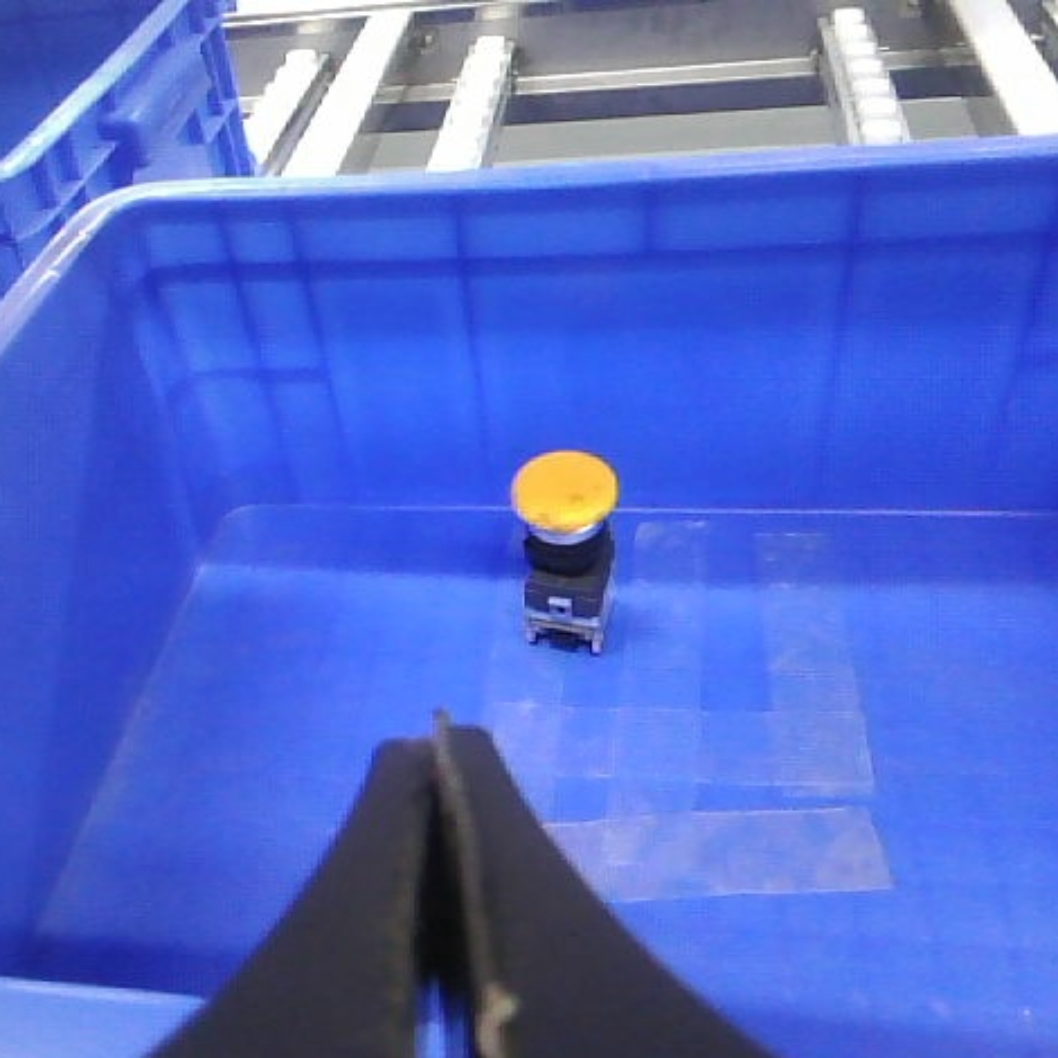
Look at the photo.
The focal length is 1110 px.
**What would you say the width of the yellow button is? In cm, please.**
3.8 cm

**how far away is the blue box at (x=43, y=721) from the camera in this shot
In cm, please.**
38.1 cm

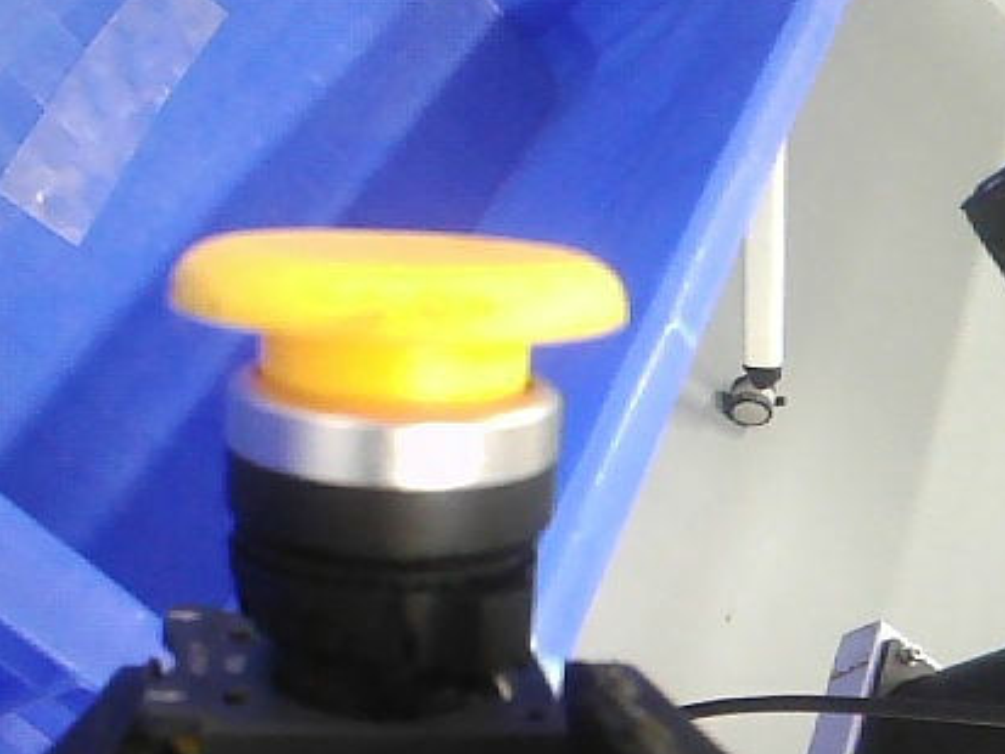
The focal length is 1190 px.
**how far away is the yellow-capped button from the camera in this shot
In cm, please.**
9.8 cm

